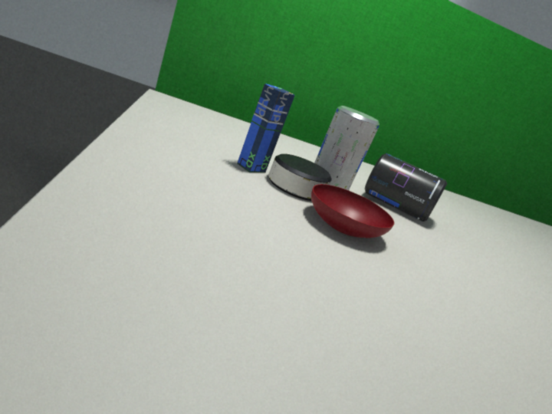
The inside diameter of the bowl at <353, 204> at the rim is 10.5 centimetres.
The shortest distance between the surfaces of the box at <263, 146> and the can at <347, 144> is 7.5 centimetres.
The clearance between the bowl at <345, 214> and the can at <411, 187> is 11.0 centimetres.
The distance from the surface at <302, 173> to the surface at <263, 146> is 7.0 centimetres.
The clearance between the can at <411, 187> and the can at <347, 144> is 3.3 centimetres.
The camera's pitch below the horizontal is 21 deg.
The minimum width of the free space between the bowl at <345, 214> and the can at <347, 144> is 5.0 centimetres.
